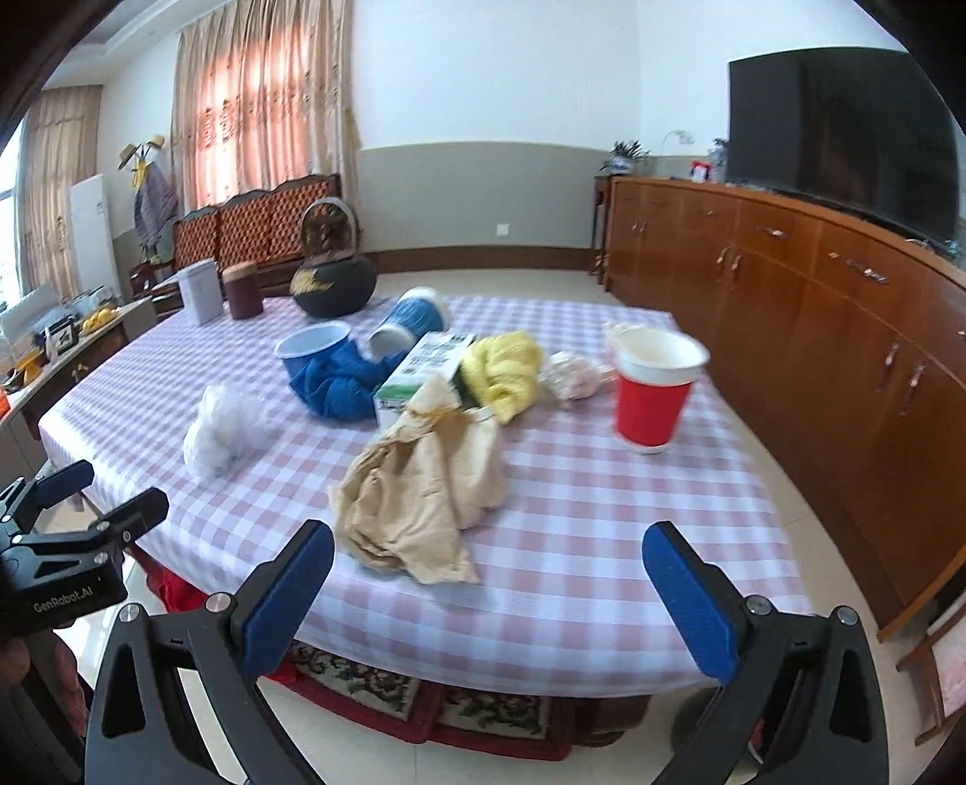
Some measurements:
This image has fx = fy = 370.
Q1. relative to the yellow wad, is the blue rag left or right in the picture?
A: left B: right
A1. A

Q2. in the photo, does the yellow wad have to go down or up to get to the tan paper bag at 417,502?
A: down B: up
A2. A

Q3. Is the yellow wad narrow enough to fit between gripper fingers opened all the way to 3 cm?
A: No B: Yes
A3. A

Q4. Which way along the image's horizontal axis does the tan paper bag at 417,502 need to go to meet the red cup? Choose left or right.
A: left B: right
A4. B

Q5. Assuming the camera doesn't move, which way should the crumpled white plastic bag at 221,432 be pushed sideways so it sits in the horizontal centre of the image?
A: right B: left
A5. A

